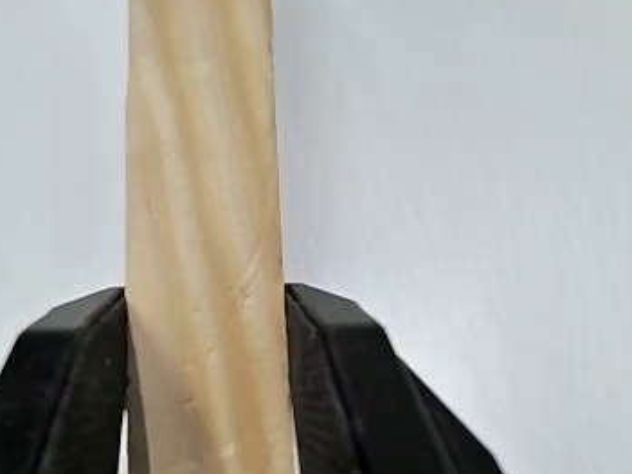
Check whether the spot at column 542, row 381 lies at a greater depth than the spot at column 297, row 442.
Yes
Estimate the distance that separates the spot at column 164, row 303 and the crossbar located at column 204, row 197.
19 millimetres
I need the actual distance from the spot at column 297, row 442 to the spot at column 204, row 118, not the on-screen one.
57 millimetres
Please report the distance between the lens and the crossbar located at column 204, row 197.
92 millimetres
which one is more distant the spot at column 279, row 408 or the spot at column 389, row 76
The spot at column 389, row 76
